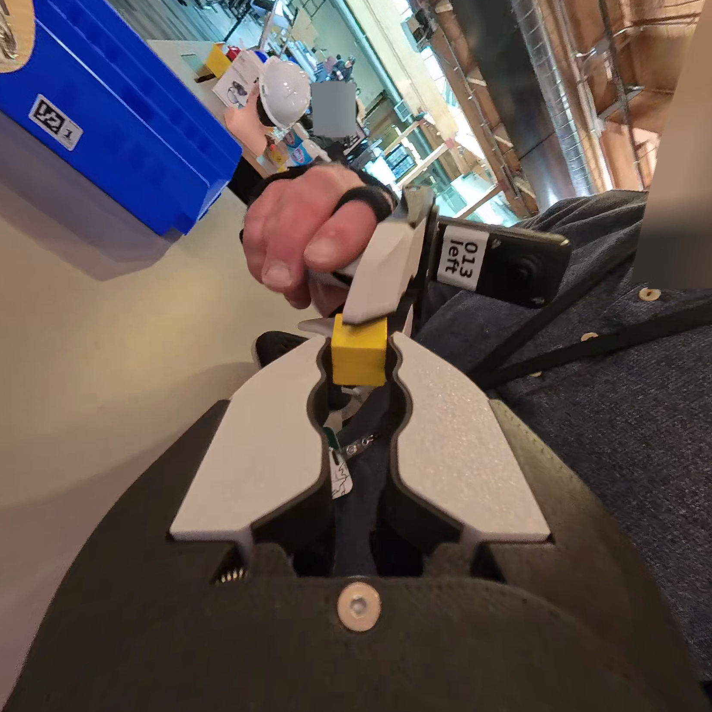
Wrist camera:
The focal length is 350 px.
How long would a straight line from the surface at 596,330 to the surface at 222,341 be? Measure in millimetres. around 389 millimetres
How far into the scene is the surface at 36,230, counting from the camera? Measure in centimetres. around 32.2 centimetres
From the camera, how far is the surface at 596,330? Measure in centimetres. around 26.4 centimetres
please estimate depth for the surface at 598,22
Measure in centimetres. around 317.3 centimetres
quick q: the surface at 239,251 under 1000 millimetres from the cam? yes
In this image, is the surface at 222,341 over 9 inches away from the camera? yes
